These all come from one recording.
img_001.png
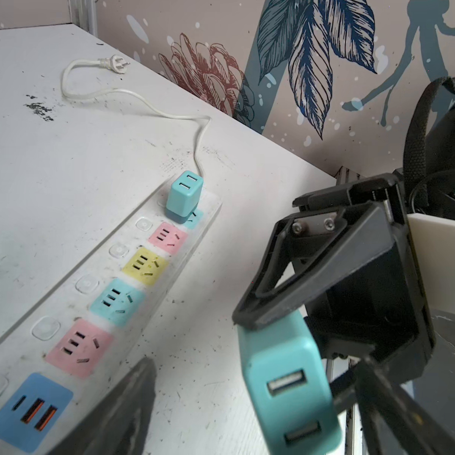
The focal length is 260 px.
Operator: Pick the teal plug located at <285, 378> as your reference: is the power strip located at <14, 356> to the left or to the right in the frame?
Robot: Left
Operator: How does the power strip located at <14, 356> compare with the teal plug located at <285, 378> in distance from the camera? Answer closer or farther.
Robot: Farther
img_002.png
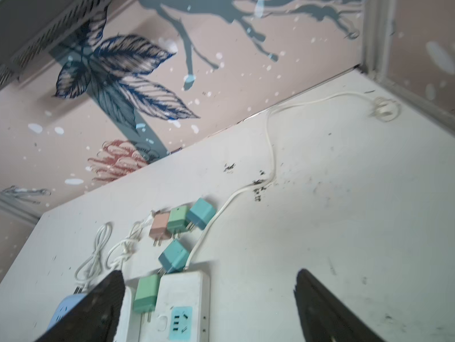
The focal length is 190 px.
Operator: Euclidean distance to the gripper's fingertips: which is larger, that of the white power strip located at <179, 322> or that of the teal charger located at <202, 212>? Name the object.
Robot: The teal charger
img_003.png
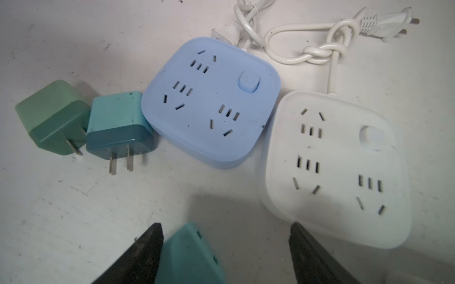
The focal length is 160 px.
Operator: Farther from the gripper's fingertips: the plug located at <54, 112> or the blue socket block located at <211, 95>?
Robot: The plug
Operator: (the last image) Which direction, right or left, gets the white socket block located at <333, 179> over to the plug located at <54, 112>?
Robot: Left
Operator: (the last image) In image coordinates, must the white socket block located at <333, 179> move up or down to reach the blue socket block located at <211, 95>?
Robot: Up
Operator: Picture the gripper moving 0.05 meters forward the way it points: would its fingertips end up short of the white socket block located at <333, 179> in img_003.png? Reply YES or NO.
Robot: NO
